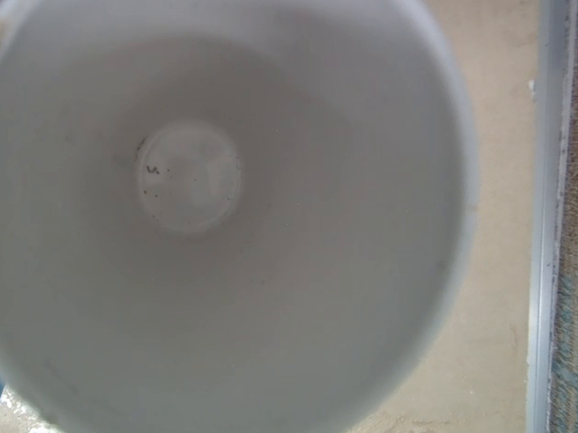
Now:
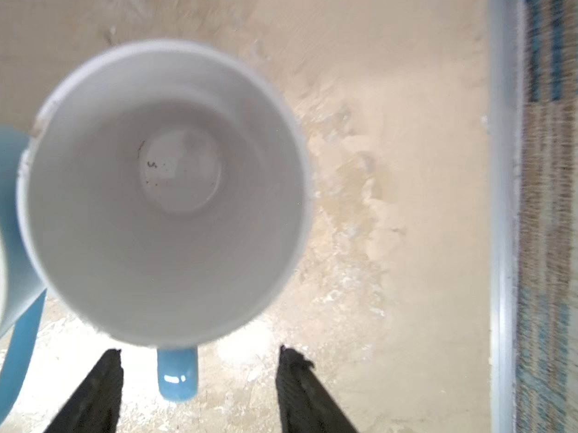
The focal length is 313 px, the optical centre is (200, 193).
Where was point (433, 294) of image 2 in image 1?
[463, 287]
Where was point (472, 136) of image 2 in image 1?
[515, 105]
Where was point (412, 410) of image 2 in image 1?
[436, 411]
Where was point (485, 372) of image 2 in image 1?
[520, 372]
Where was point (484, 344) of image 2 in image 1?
[520, 341]
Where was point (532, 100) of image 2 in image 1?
out of view
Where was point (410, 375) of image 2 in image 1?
[435, 374]
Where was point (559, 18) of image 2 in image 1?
out of view
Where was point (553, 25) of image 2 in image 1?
out of view
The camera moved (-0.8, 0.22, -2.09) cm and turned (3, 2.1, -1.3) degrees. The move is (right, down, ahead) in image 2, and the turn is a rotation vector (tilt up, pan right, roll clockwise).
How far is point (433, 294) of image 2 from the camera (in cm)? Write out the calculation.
In image 1: (463, 287)
Lens distortion: small, but non-square pixels can throw off triangulation
Depth by eye ≈ 20.6 cm
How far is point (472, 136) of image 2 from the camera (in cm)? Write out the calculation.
In image 1: (515, 105)
Lens distortion: small
Without the rotation = (515, 105) rotated by (-3, -2.1, 1.3) degrees = (491, 132)
Shift in x = 491 − 472 = 19 px
Pixels from centre = 491 − 200 = 291 px
Depth = (focal length × move right − pixels from centre × move ahead) / shift = (313 × (-0.8) − 291 × (-2.09)) / 19 = (-250.4 − (-608.19)) / 19 = 357.79 / 19 = 18.8 cm
